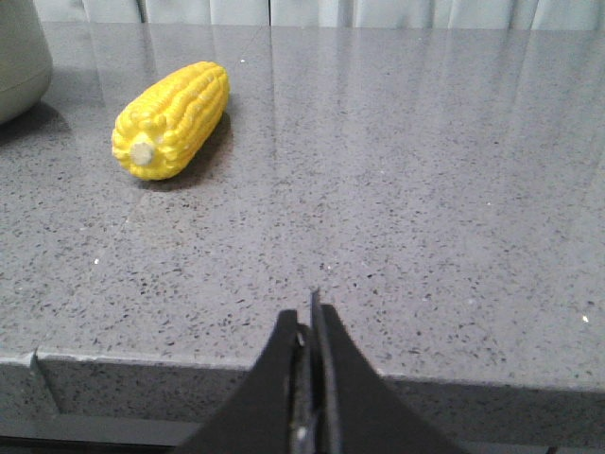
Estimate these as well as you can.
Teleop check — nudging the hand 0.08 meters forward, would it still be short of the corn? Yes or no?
Yes.
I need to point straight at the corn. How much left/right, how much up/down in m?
left 0.079 and up 0.028
